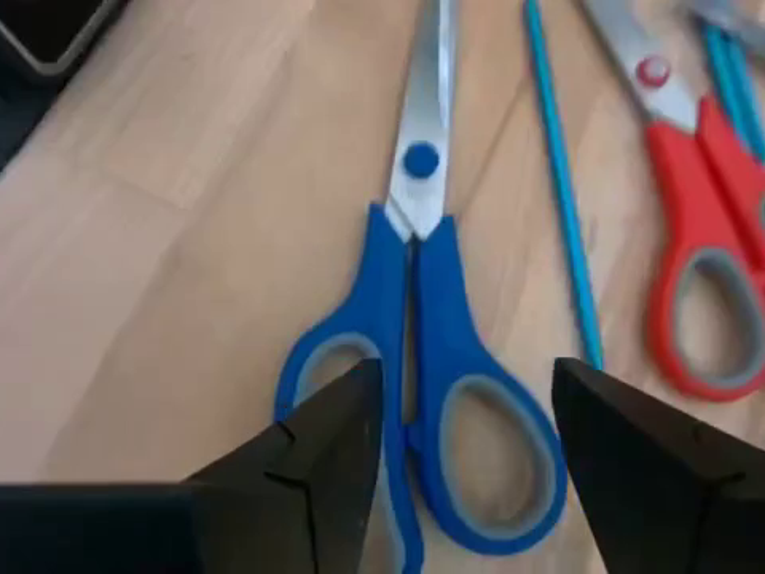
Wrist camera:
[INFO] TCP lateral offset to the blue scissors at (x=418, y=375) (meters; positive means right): -0.01
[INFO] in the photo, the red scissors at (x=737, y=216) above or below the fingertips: above
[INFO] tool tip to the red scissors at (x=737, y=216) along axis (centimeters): 6
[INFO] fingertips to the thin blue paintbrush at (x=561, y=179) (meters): 0.08
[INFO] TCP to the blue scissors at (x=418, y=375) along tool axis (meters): 0.02
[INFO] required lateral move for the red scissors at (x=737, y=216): right
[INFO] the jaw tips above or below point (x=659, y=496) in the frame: above
